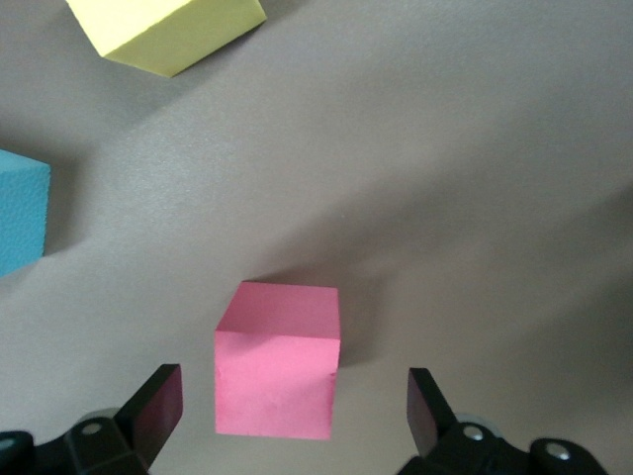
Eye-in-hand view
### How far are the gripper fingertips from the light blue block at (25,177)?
17.7 cm

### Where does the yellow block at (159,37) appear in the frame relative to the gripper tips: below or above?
above

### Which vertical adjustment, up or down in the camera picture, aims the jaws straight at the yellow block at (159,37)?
up

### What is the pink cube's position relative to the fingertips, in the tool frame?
0.9 cm to the left / 1.8 cm up / 1.9 cm forward

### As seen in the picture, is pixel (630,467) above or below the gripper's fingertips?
below

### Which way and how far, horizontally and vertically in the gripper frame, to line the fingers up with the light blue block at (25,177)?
14.4 cm to the left / 9.2 cm up

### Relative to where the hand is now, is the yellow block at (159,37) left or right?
left

